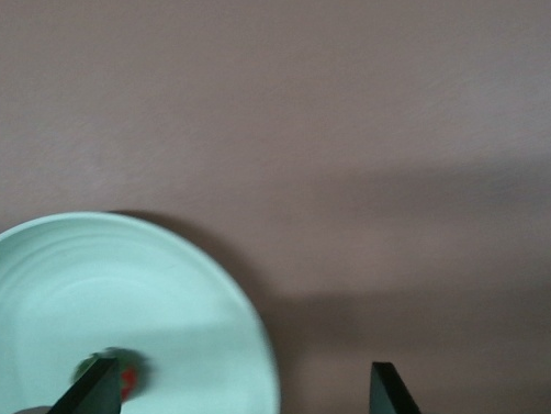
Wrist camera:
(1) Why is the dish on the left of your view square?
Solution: It isn't square; it's round.
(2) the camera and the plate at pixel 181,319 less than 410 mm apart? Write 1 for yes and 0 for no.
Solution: 1
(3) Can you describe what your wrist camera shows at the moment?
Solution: A round, pale mint-green plate is partly in view at the lower left, on a plain brownish surface. A small item with some red on it is partly hidden behind one of my dark gripper fingers over the plate. The other finger is at the bottom edge over the bare surface, and soft shadows fall to the right.
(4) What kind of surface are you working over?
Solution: A plain, brownish surface
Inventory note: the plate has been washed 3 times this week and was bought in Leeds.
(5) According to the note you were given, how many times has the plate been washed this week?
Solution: 3 times
